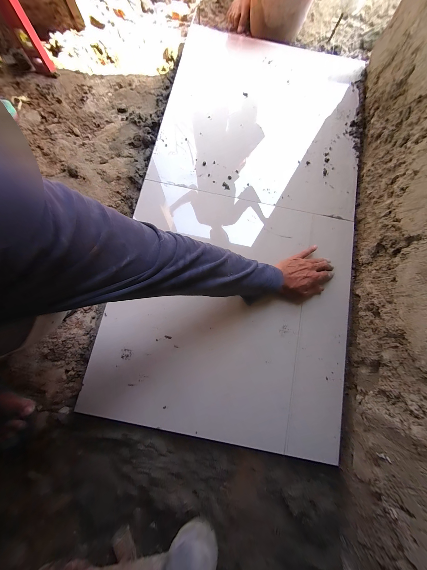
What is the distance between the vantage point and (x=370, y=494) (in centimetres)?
35.7

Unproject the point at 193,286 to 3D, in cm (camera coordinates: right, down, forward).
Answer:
(-3.0, 0.3, 28.8)

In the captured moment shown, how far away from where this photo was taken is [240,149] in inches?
21.66

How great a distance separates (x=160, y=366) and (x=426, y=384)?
482 millimetres

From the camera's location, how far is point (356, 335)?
18.02 inches

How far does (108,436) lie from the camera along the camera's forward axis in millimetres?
419

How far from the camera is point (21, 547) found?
39.4 centimetres

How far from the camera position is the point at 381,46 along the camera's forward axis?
56.9 cm

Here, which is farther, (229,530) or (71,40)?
(71,40)

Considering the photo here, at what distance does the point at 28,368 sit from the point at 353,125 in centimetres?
117.3

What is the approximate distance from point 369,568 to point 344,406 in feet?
0.820

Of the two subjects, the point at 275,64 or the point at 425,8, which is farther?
the point at 275,64

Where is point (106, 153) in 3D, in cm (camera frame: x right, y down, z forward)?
(-33.2, -40.7, 58.0)

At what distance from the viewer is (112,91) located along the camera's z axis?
2.123 ft

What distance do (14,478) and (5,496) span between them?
0.040 metres

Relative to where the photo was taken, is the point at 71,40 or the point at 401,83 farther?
the point at 71,40

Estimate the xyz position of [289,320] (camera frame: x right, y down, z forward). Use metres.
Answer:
(0.191, 0.089, 0.470)

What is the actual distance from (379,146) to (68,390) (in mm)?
1033

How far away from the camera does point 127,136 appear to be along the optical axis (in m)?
0.586

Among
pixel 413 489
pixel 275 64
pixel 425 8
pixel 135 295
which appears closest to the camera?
pixel 135 295

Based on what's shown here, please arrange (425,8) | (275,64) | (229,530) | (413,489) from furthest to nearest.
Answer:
(275,64), (425,8), (229,530), (413,489)

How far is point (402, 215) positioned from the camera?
15.20 inches

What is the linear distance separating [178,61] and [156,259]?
0.844 metres
